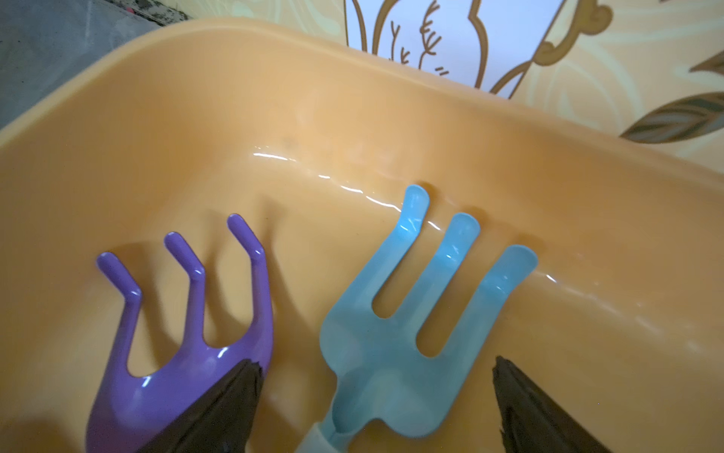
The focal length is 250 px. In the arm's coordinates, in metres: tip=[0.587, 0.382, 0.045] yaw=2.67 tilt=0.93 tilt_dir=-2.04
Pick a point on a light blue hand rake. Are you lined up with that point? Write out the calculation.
Light blue hand rake: pixel (398, 385)
Going straight down, the gripper lands at: (368, 372)
Offset right in the image ≈ 0.013 m
Offset up in the image ≈ -0.004 m
Image right, in the arm's axes = (cos(yaw), sin(yaw)) = (cos(2.67), sin(2.67)) = (-0.891, 0.454)
Image up, in the arm's axes = (-sin(yaw), cos(yaw)) = (-0.454, -0.891)
Move = offset right * image right + offset up * image up = 0.013 * (-0.891, 0.454) + (-0.004) * (-0.454, -0.891) = (-0.010, 0.009) m
Goal = tip + move = (0.587, 0.382) + (-0.010, 0.009) = (0.577, 0.391) m
Length of the move = sqrt((-0.010)^2 + 0.009^2) = 0.013 m
Lined up (within 0.02 m)? 0.013 < 0.02, so yes
